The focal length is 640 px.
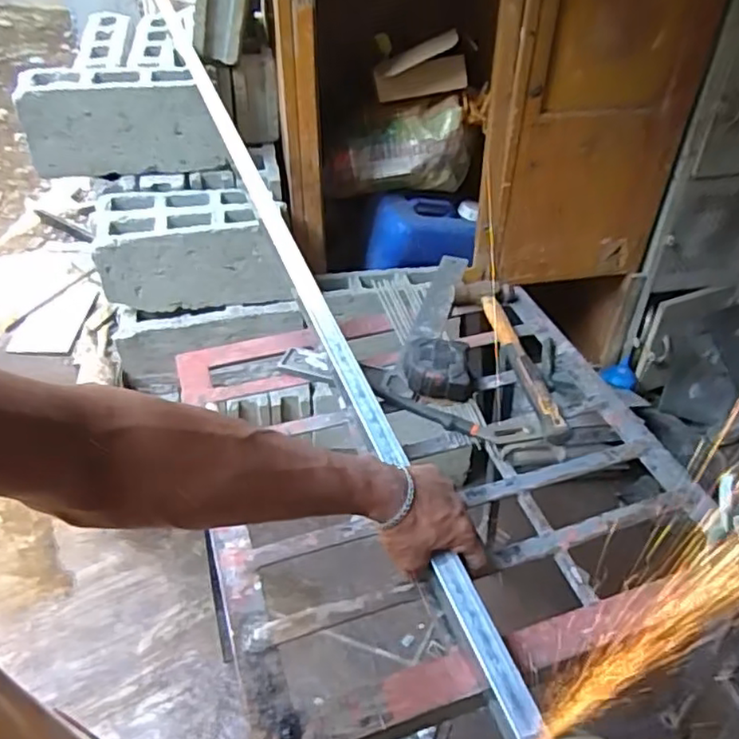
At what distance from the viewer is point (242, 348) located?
35.40 inches

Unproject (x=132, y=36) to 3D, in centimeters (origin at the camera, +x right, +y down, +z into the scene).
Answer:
(-53.4, -75.1, 144.3)

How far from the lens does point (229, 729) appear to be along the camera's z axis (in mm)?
1339

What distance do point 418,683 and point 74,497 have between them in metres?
0.346

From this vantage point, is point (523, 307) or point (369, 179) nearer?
point (523, 307)

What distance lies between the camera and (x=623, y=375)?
75.30 inches

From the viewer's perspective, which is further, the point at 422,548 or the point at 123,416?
the point at 422,548

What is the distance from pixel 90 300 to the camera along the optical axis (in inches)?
96.25

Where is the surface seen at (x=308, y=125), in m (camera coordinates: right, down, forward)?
(-0.131, -0.520, 1.365)

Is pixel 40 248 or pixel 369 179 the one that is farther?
pixel 40 248

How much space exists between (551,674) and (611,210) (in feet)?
4.413

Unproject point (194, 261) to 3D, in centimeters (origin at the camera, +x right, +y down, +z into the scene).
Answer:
(-36.3, -22.4, 132.4)

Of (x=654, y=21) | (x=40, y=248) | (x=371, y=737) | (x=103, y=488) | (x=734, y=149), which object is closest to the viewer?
(x=103, y=488)

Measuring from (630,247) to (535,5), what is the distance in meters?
0.683

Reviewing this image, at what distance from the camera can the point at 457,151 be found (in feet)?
4.975

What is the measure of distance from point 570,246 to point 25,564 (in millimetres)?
1633

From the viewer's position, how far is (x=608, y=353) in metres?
1.944

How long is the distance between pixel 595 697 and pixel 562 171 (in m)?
1.357

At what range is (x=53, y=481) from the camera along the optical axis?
36.3cm

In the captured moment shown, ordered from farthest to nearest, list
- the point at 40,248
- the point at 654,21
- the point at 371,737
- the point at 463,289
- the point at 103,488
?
1. the point at 40,248
2. the point at 654,21
3. the point at 463,289
4. the point at 371,737
5. the point at 103,488

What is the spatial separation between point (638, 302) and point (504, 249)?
0.458 meters

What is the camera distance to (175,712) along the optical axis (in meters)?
1.361

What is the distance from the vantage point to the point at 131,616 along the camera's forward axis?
150.4 cm
